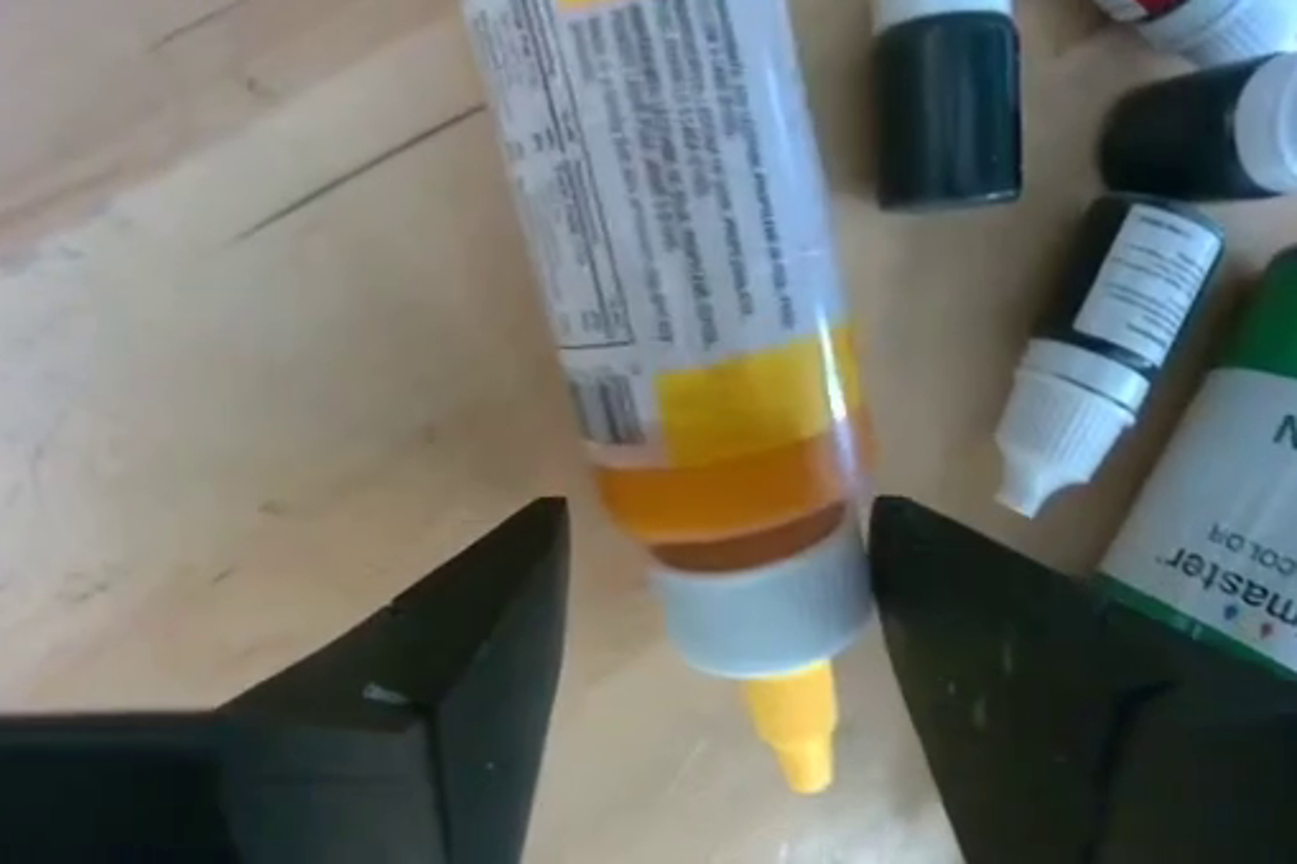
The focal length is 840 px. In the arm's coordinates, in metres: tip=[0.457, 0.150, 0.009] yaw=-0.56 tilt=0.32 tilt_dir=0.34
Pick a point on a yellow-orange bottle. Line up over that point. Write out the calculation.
Yellow-orange bottle: at (638, 52)
Where the gripper would land: (740, 545)
Error right in the picture ≈ -0.017 m
Error up in the picture ≈ 0.055 m
Picture right, in the arm's axes = (cos(yaw), sin(yaw)) = (cos(-0.56), sin(-0.56)) = (0.847, -0.531)
Picture up, in the arm's axes = (-sin(yaw), cos(yaw)) = (0.531, 0.847)
Move = error right · picture right + error up · picture up = -0.017 · (0.847, -0.531) + 0.055 · (0.531, 0.847) = (0.015, 0.056) m
New position = tip + move = (0.457, 0.150) + (0.015, 0.056) = (0.472, 0.206) m
Length of the move = √(0.015² + 0.056²) = 0.058 m
Lined up before the move (within 0.02 m)? 0.058 ≥ 0.02, so no
